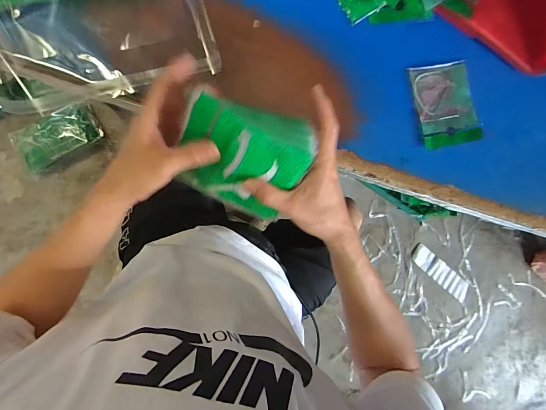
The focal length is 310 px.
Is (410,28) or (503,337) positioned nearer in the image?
(410,28)

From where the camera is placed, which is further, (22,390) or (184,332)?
(184,332)

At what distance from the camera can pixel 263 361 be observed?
0.32m

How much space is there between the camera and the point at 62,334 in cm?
30.4

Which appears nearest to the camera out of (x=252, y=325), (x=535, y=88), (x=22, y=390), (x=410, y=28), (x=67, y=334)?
(x=22, y=390)

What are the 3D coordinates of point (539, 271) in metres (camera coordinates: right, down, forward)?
(1.195, 0.299, 1.423)

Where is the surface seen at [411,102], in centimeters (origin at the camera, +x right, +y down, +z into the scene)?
(21.9, -16.3, 49.6)

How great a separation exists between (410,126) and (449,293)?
1116 mm

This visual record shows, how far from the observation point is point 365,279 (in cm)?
37.9

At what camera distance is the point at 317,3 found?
480 millimetres

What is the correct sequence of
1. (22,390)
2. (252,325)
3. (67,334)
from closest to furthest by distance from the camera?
1. (22,390)
2. (67,334)
3. (252,325)

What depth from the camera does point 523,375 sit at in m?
1.30

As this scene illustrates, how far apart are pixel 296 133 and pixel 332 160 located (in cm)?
5.2

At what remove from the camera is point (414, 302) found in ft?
4.23

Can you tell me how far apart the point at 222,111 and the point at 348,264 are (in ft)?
0.74

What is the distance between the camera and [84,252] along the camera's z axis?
352 millimetres

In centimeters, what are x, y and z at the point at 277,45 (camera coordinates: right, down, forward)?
(0.6, -23.2, 44.7)

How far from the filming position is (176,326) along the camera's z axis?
32.2 cm

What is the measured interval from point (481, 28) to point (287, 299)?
54.1 cm

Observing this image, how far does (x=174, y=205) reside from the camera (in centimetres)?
64.4

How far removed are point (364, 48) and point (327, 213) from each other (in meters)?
0.31

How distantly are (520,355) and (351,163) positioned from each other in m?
1.39

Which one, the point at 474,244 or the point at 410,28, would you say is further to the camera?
the point at 474,244
